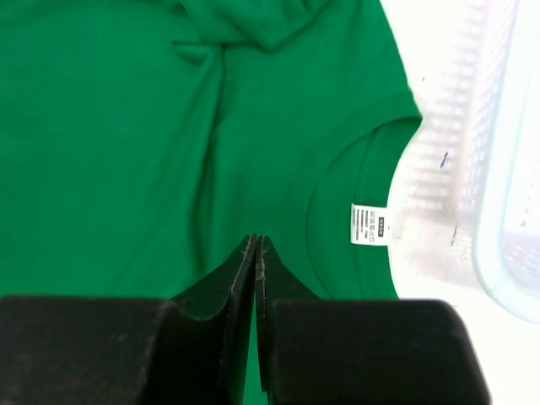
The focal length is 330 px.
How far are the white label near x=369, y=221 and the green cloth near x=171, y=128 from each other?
6.8 inches
